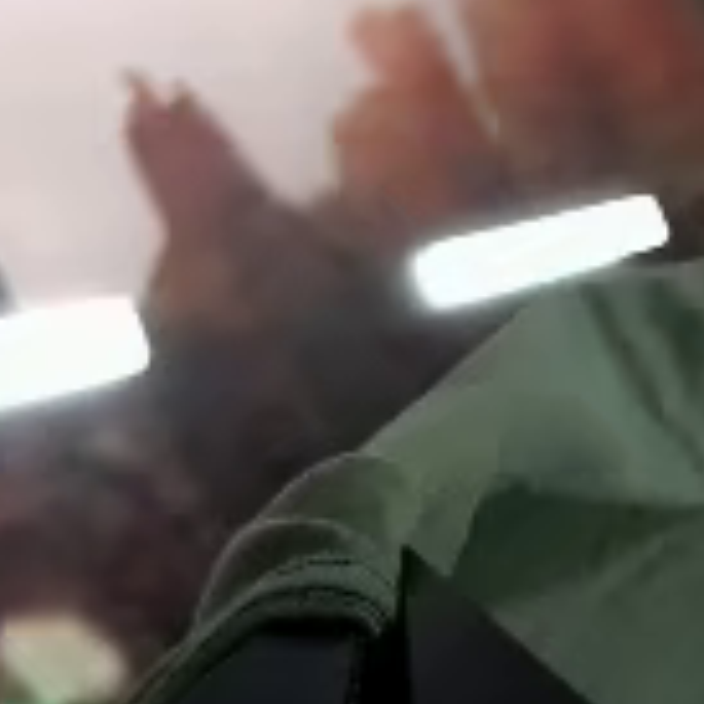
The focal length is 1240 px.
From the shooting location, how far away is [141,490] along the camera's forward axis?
42.8 cm

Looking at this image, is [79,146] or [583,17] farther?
[583,17]

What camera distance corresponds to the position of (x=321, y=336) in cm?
49.7

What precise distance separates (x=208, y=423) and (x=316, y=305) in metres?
0.076

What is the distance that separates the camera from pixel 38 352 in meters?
0.421

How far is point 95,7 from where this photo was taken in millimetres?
476

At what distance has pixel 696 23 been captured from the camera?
74.1 centimetres

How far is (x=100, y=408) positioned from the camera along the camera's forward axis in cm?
42.8

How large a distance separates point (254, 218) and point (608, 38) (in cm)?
28.5

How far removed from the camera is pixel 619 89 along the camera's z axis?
0.673 m

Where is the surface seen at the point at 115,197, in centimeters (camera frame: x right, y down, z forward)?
(-8.6, -5.6, 45.7)

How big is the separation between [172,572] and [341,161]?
199mm

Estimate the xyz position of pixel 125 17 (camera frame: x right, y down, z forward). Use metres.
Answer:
(-0.087, -0.128, 0.483)

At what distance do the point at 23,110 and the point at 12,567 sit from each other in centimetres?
16.3

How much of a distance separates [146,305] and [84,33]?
0.352ft

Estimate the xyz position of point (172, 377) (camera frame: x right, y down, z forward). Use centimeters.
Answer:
(-6.5, 0.9, 44.9)

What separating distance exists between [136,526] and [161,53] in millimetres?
189

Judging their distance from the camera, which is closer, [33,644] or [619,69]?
[33,644]

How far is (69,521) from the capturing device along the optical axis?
40.8 cm

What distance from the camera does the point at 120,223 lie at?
1.494 ft
